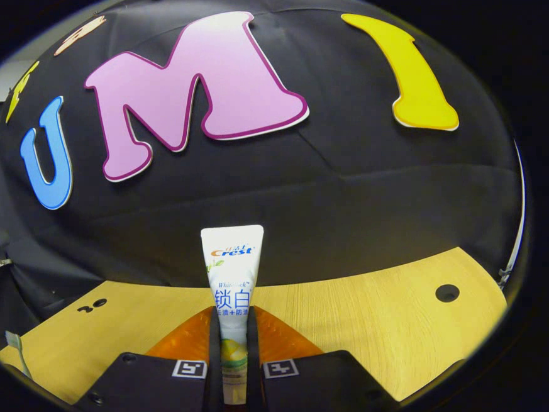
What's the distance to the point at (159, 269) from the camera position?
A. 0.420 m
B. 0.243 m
A
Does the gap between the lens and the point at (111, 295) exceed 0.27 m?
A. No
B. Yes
B
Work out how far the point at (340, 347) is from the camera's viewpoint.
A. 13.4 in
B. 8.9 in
B
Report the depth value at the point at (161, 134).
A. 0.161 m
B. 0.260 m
B
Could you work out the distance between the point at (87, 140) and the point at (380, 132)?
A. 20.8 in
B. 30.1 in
A
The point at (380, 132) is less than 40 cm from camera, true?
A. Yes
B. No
A
